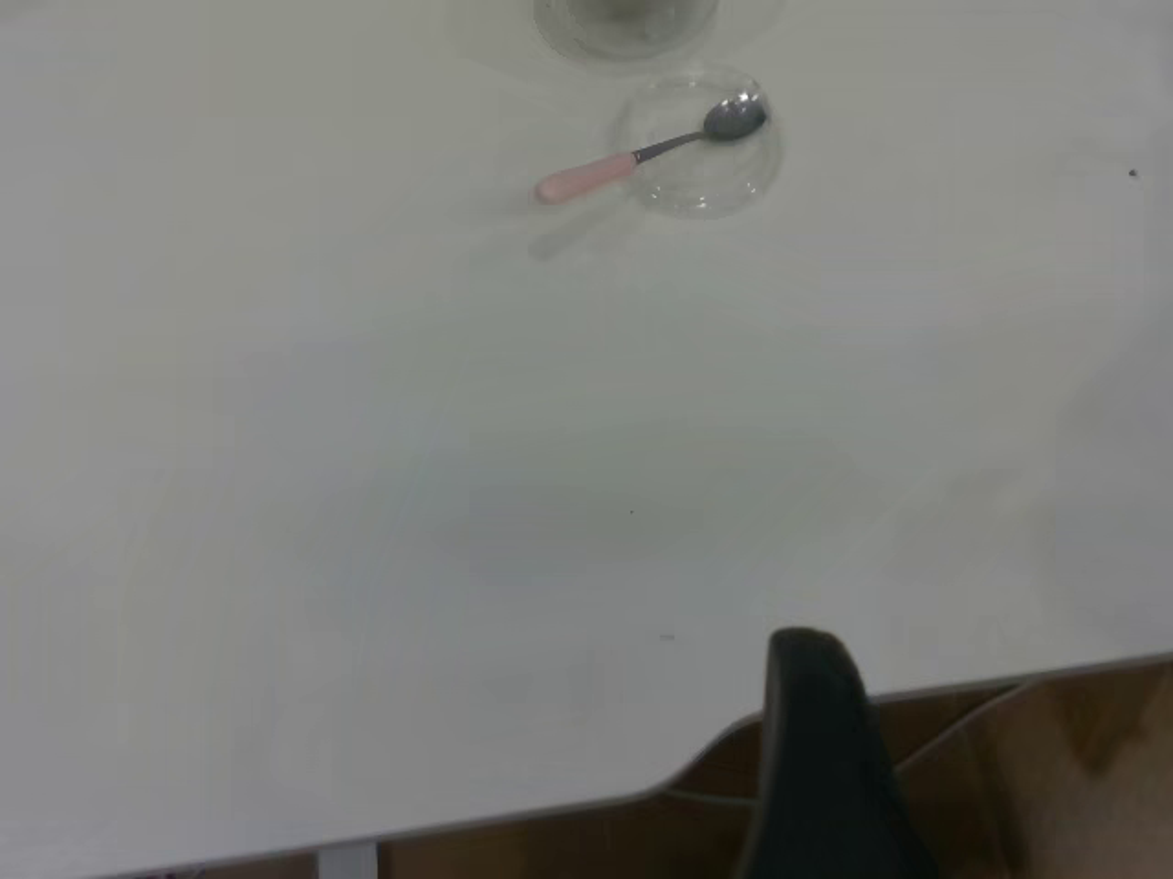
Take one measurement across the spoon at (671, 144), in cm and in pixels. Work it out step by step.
Real size ≈ 12.7 cm
Edge pixels: (542, 201), (762, 106)
Size in the image = sqrt((762 - 542)^2 + (201 - 106)^2) = 240 px
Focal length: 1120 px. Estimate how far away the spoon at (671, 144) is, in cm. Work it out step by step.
Depth = focal length * real size / size in the image = 1120 * 12.7 / 240 = 59.3 cm
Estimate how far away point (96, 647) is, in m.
0.478
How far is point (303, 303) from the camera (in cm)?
54.8
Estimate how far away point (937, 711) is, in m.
1.351
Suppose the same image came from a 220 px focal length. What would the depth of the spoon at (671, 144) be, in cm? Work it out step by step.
Depth = focal length * real size / size in the image = 220 * 12.7 / 240 = 11.6 cm
